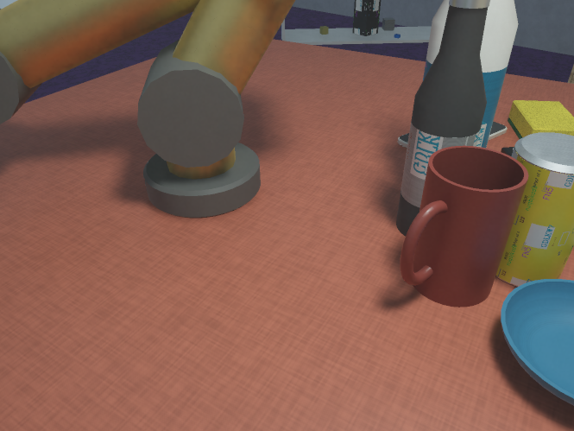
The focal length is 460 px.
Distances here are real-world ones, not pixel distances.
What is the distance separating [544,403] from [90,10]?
492 mm

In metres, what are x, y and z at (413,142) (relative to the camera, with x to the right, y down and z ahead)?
(0.115, -0.065, 0.411)

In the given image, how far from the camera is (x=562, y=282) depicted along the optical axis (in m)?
0.365

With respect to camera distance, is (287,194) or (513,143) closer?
(287,194)

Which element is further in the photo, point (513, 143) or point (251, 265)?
point (513, 143)

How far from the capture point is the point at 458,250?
1.151 feet

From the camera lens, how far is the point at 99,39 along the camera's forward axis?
1.466ft

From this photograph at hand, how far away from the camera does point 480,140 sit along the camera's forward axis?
0.461 metres

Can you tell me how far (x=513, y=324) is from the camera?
34.9 cm

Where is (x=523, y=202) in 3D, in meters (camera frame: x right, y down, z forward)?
(0.187, -0.010, 0.359)

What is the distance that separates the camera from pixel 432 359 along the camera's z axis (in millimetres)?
341

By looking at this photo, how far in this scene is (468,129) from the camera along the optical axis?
0.383 metres

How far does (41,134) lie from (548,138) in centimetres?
65.6

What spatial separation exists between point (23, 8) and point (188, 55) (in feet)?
0.552

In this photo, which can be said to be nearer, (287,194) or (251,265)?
(251,265)

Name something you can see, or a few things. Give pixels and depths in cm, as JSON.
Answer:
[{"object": "sponge", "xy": [543, 118], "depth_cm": 61.4}, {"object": "can", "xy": [551, 205], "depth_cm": 34.6}, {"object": "bottle", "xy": [448, 92], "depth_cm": 37.1}]

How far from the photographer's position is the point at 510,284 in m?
0.402

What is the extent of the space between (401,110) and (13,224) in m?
0.562
